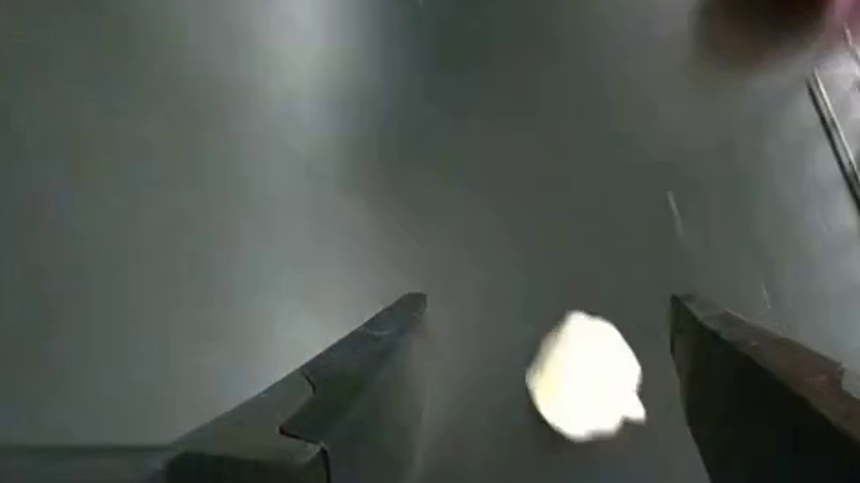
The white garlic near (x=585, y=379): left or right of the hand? Right
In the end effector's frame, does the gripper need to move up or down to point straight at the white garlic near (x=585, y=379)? Down
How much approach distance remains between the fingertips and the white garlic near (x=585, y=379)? 2.4 inches
